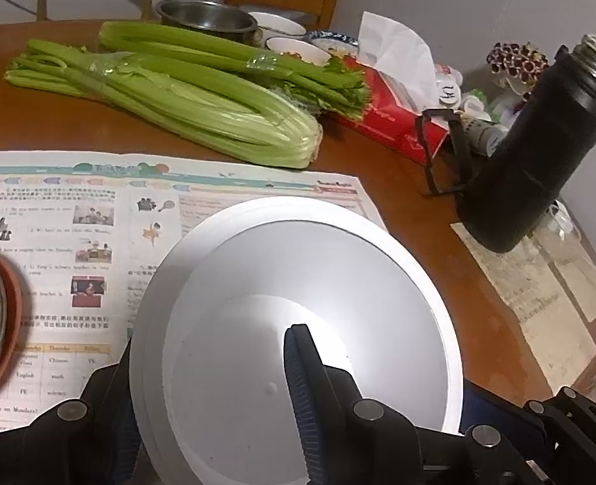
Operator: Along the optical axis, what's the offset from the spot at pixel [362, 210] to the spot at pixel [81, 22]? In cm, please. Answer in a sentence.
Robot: Measured from the camera, the spot at pixel [81, 22] sits behind the spot at pixel [362, 210] by 12.1 cm.
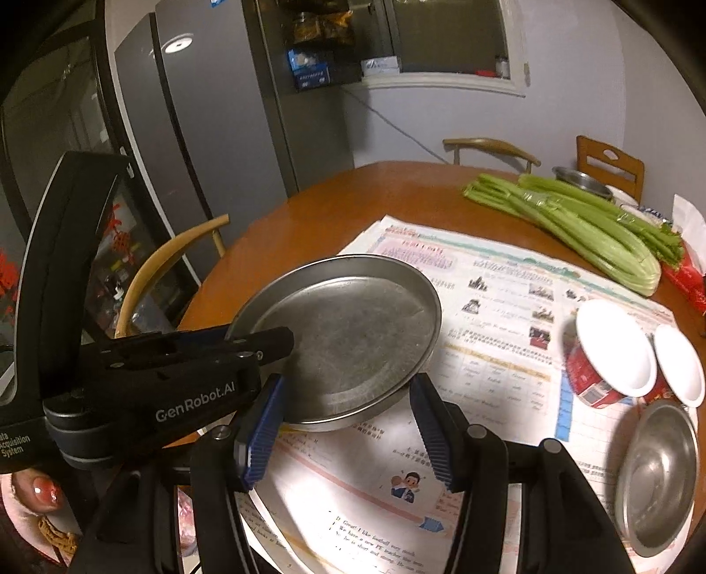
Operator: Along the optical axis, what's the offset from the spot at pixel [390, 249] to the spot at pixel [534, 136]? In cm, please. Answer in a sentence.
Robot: Measured from the camera, the spot at pixel [534, 136] sits behind the spot at pixel [390, 249] by 52.3 cm.
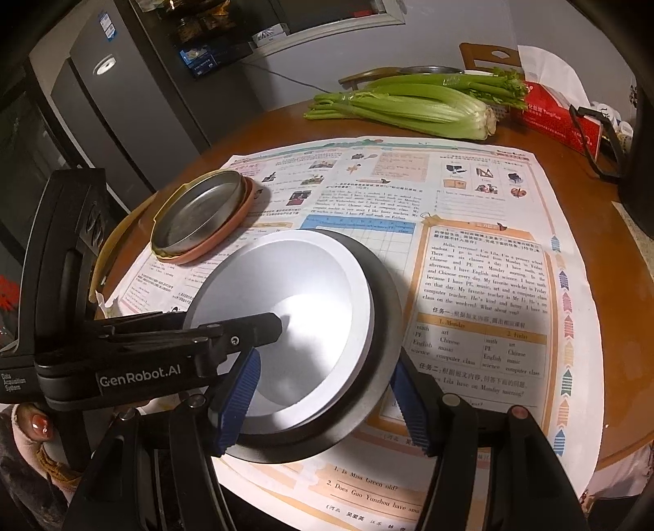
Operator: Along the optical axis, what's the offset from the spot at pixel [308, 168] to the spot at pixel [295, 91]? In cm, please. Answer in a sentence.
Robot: Measured from the camera, the spot at pixel [295, 91] sits behind the spot at pixel [308, 168] by 81.2 cm.
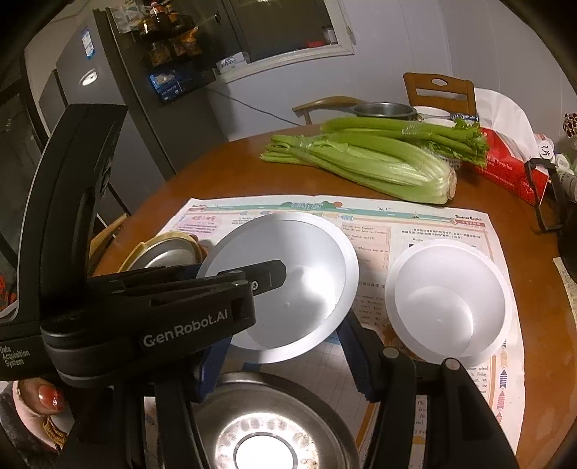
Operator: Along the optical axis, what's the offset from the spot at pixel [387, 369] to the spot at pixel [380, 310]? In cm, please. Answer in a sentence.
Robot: Measured from the camera, the spot at pixel [380, 310] sits behind the spot at pixel [387, 369] by 11.4 cm.
